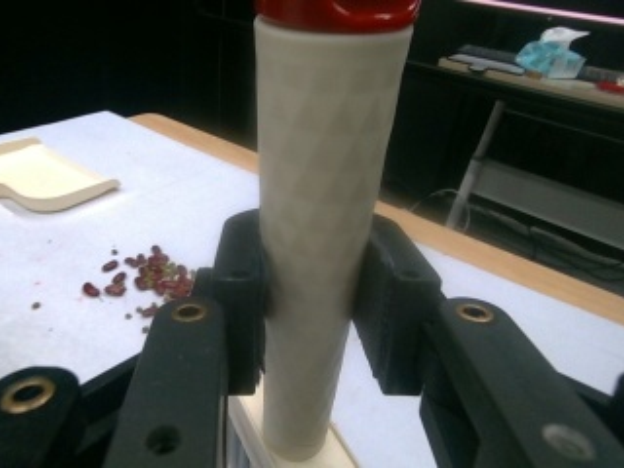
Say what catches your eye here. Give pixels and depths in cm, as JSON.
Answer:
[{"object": "brush handle", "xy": [328, 195], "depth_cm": 7.5}]

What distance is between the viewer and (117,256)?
385 mm

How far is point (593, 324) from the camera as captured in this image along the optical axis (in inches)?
16.76

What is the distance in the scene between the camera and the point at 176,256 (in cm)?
40.2

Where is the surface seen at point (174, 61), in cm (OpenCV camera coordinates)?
(-54.1, -67.8, 161.6)

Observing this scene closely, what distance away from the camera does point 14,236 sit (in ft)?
1.249

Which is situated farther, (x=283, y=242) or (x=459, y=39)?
(x=459, y=39)

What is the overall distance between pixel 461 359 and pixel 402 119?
1.935m

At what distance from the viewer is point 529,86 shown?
1071 millimetres

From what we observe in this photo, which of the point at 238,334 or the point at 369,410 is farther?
the point at 369,410

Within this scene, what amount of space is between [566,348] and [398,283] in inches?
15.21

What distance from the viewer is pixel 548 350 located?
15.05 inches

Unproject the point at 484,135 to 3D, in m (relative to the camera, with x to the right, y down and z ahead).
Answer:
(0.612, -0.353, 1.577)

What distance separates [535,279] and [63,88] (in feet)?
4.468

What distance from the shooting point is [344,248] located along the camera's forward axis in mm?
83

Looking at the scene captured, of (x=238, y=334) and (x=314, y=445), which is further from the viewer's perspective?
(x=314, y=445)

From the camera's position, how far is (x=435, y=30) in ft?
5.676

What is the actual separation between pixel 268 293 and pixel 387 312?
0.089 ft
